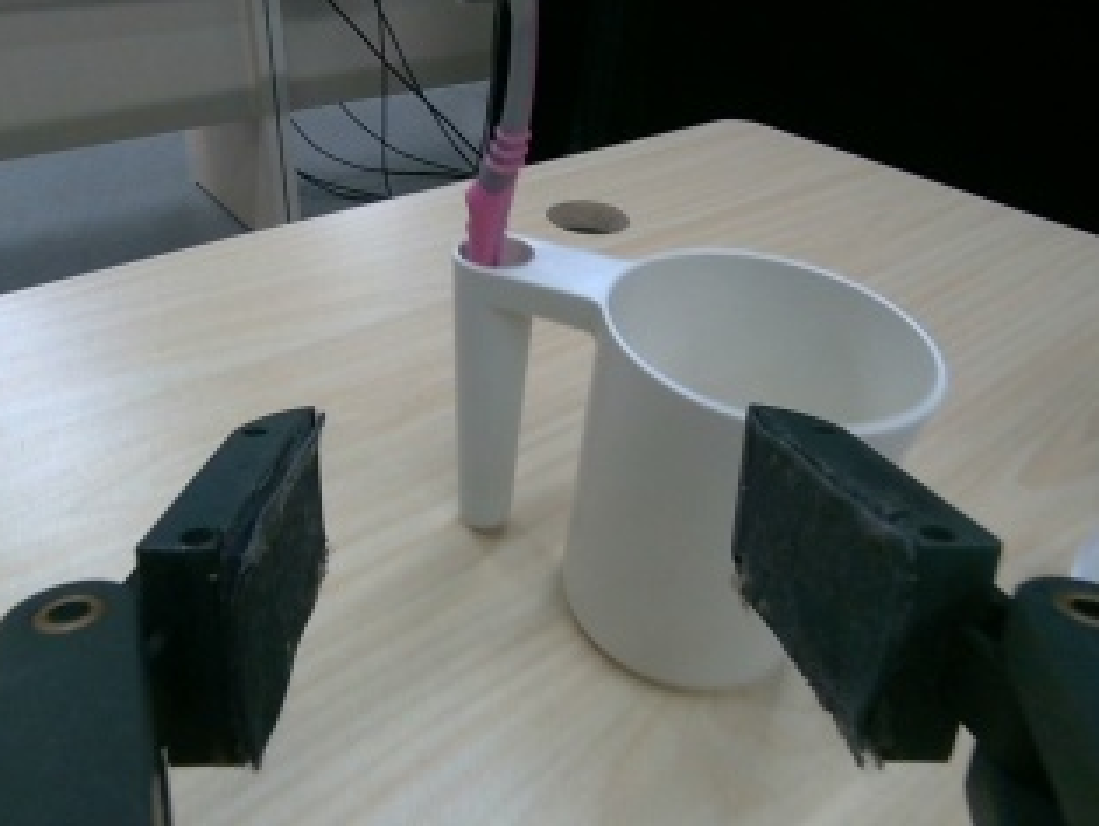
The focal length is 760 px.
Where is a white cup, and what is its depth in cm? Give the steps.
Location: (726, 327)
Edges: (679, 683), (705, 254)
Apparent size = √((705 - 679)² + (683 - 254)²) = 430 px
True size ≈ 11.5 cm
Distance = focal length × true size / apparent size = 760 × 11.5 / 430 = 20.3 cm
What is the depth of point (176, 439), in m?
0.284
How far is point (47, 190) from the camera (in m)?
2.106
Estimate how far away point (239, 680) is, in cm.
7.1
